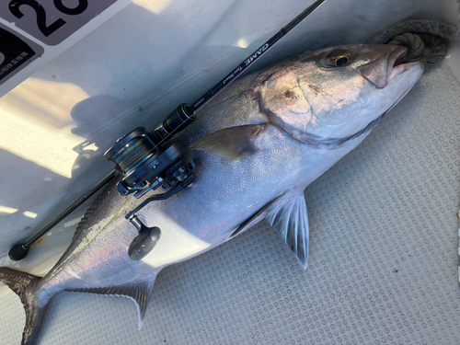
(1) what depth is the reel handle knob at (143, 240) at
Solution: 37.6 cm
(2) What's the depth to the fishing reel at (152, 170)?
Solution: 35.6 cm
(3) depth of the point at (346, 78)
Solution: 35.8 cm
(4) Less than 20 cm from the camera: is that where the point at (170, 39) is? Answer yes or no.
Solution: No
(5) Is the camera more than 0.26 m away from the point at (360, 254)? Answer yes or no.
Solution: Yes
